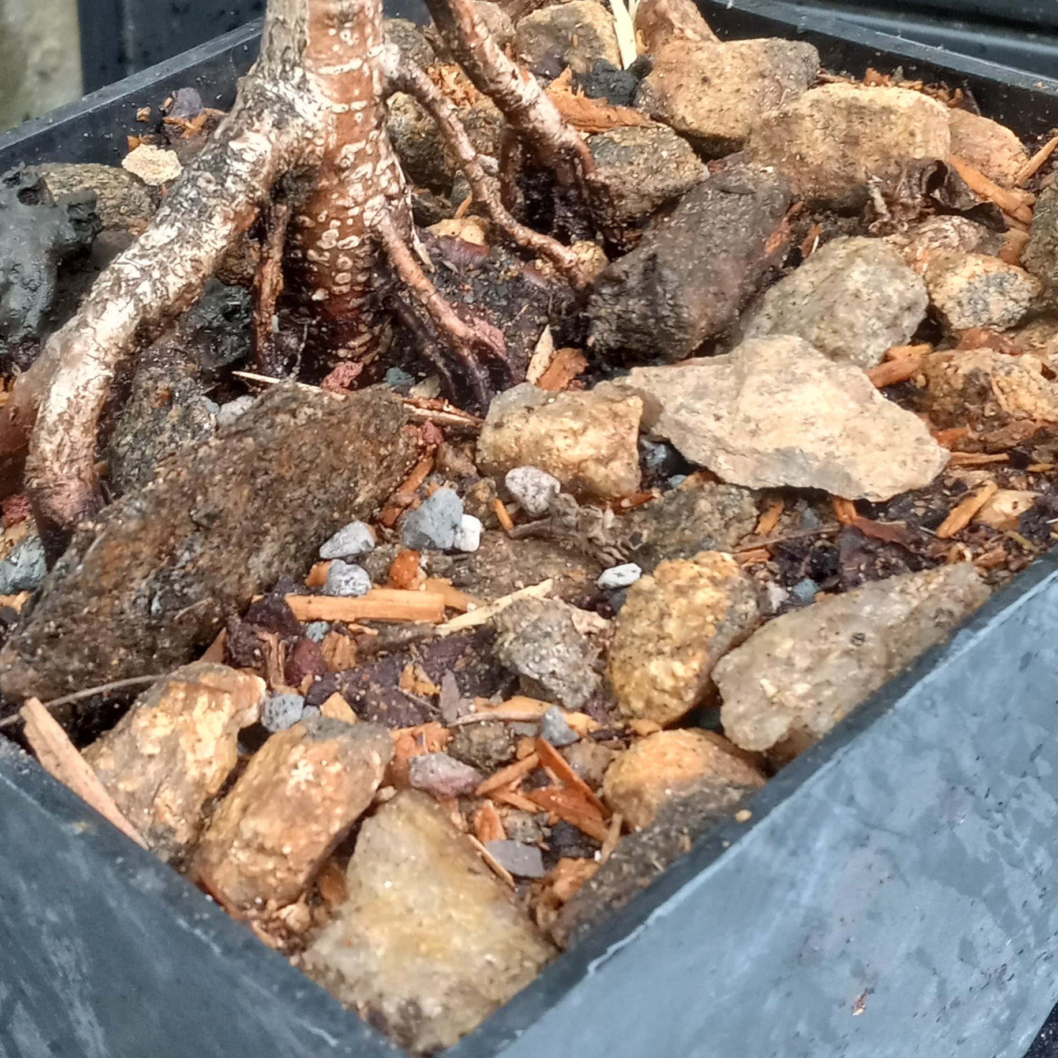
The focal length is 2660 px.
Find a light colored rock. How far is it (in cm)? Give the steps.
Pixel: (788, 423)
Opposite edges: (629, 380), (945, 460)
Size in the image = √((945 − 629)² + (460 − 380)²) = 326 px
Actual size ≈ 6.3 cm
Distance from the camera = focal length × actual size ÷ size in the image = 2660 × 6.3 ÷ 326 = 51.4 cm
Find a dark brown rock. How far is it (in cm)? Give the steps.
Pixel: (209, 537)
Opposite edges: (2, 681), (395, 404)
Size in the image = √((395 − 2)² + (681 − 404)²) = 481 px
Actual size ≈ 8.7 cm
Distance from the camera = focal length × actual size ÷ size in the image = 2660 × 8.7 ÷ 481 = 48.1 cm
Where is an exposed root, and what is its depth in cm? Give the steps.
Pixel: (158, 287)
Opposite edges: (31, 500), (286, 85)
Size in the image = √((286 − 31)² + (500 − 85)²) = 487 px
Actual size ≈ 9.5 cm
Distance from the camera = focal length × actual size ÷ size in the image = 2660 × 9.5 ÷ 487 = 51.9 cm
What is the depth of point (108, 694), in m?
0.470
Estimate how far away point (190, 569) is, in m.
0.479
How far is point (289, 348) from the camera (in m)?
0.563
